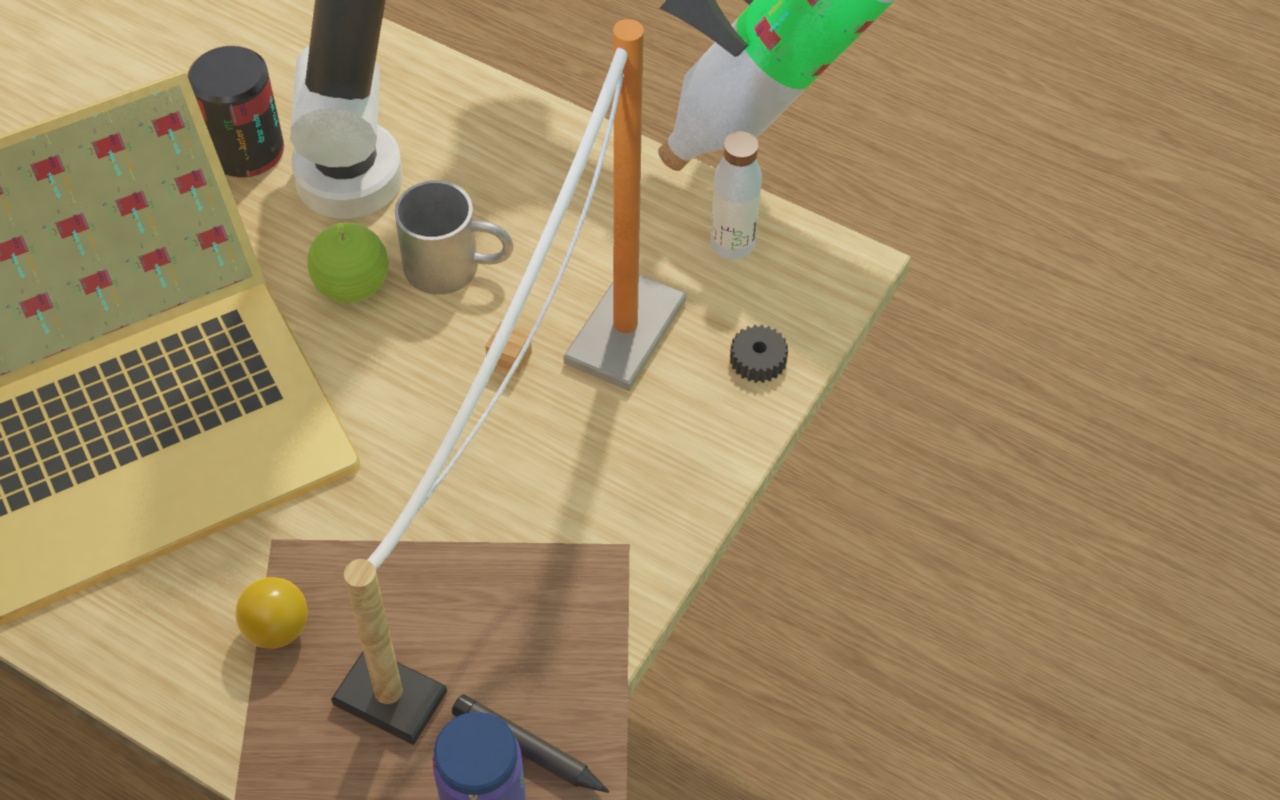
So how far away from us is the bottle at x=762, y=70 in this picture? 1.56m
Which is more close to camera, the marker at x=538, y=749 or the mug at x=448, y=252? the marker
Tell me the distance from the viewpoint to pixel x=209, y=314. 1.62m
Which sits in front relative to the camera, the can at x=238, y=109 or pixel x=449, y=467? pixel x=449, y=467
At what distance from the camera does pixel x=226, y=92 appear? 1.64m
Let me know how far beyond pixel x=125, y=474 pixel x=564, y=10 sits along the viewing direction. 1.21m
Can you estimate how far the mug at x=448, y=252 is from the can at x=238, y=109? 0.24m
